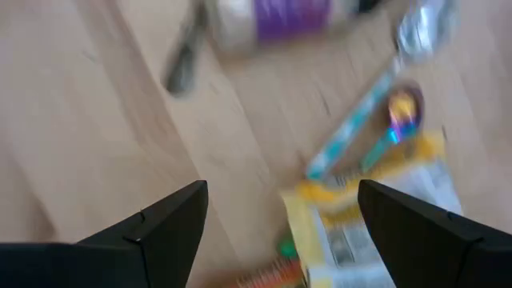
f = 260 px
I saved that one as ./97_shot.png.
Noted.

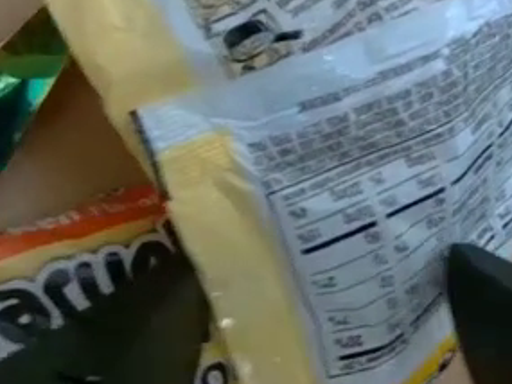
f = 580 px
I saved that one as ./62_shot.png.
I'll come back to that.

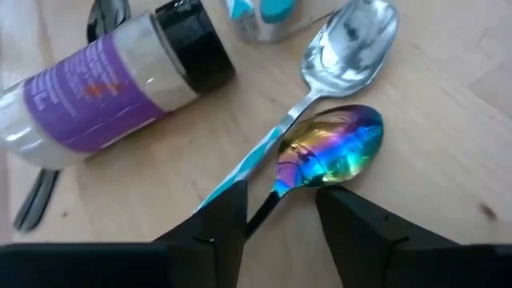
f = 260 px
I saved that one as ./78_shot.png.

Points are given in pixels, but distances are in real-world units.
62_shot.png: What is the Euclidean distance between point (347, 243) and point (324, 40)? Around 3.2 cm
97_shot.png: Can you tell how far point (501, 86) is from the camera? Around 22.7 cm
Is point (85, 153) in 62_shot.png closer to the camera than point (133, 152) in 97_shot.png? Yep
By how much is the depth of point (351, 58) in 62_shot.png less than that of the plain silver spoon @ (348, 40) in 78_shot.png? 2.5 cm
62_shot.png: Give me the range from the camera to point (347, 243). Around 9.3 cm
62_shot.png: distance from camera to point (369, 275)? Around 9.6 cm
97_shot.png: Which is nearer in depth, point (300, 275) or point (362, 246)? Point (362, 246)
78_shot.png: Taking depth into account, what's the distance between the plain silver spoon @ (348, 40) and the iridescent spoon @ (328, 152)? Around 5.5 cm
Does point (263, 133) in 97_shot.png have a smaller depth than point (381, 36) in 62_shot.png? Nope
